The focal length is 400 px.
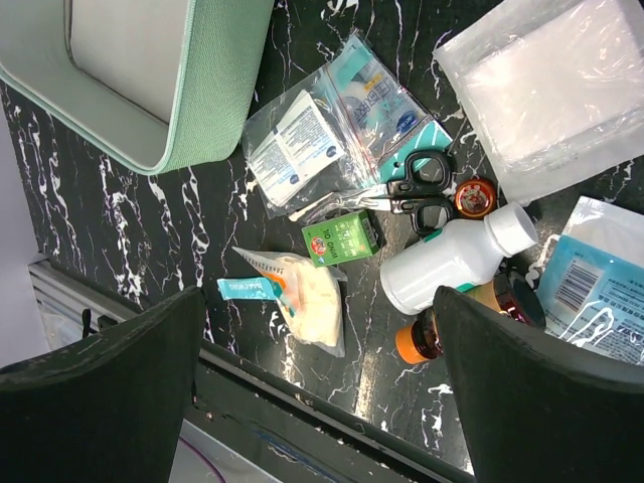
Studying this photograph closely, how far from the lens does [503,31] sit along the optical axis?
0.225 m

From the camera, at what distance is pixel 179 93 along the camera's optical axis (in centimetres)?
26.4

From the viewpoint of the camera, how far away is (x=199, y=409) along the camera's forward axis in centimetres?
53.6

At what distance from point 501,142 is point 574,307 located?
11.2 cm

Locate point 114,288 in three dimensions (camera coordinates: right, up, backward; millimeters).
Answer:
(-303, -61, -560)

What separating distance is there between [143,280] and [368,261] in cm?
33.3

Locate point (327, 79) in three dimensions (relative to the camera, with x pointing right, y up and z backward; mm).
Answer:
(1, 120, -284)

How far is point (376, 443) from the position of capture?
16.15 inches

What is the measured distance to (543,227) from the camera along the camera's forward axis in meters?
0.251

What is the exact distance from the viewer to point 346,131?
286 mm

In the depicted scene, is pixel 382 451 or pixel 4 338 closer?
pixel 382 451

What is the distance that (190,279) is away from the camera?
0.460 metres

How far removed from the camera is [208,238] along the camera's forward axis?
0.420 m

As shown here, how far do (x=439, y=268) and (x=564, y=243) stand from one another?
0.260ft

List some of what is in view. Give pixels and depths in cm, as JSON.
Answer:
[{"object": "blue-white pouch", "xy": [594, 292], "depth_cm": 23.4}, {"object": "cotton bag", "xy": [312, 312], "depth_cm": 36.5}, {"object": "white gauze pack", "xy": [548, 86], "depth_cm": 21.6}, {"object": "teal strip", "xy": [249, 289], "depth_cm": 40.8}, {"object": "amber orange-capped bottle", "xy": [428, 337], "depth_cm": 28.4}, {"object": "green box", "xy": [342, 238], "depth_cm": 31.4}]

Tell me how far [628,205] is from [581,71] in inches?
3.19

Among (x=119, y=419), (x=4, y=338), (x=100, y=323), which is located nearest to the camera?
(x=119, y=419)

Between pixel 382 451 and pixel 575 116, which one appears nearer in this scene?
pixel 575 116
